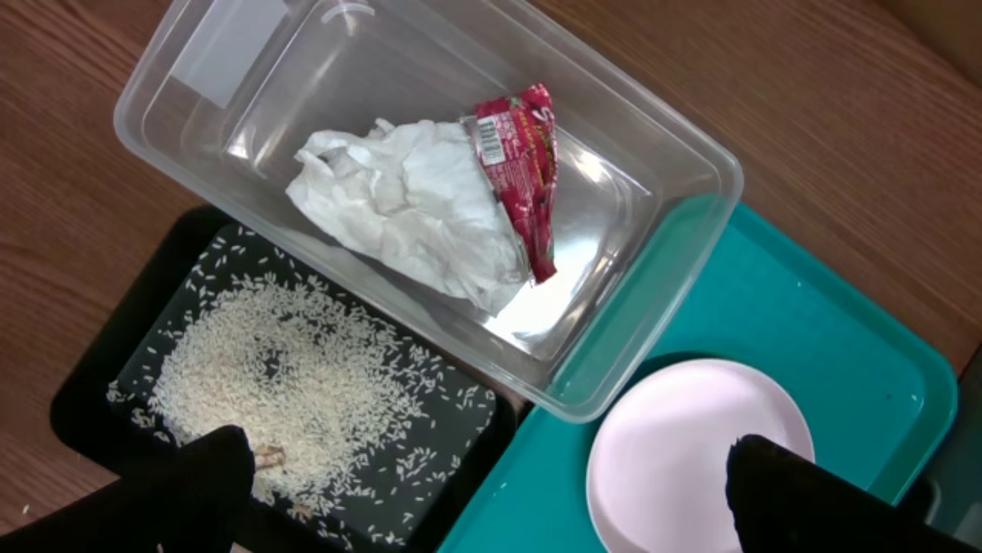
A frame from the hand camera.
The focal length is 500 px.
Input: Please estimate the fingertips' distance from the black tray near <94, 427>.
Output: Approximately 39.4 centimeters
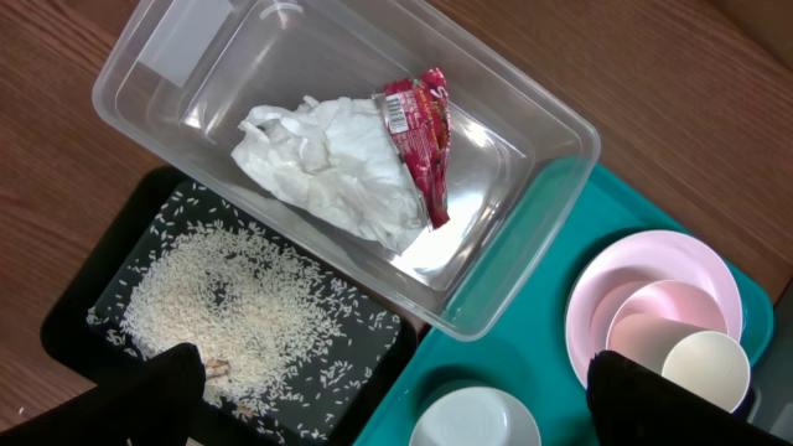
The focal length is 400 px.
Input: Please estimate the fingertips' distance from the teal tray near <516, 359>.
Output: Approximately 34.4 centimeters
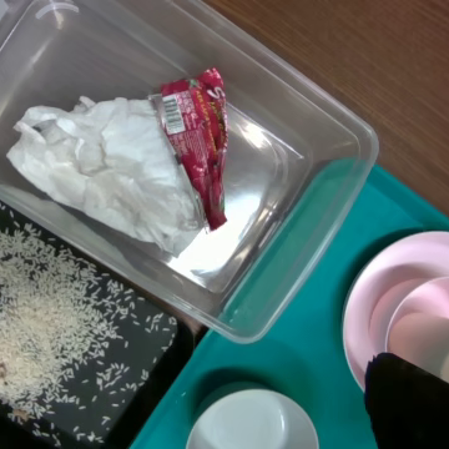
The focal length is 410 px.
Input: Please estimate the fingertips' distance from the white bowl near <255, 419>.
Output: Approximately 34.8 centimeters
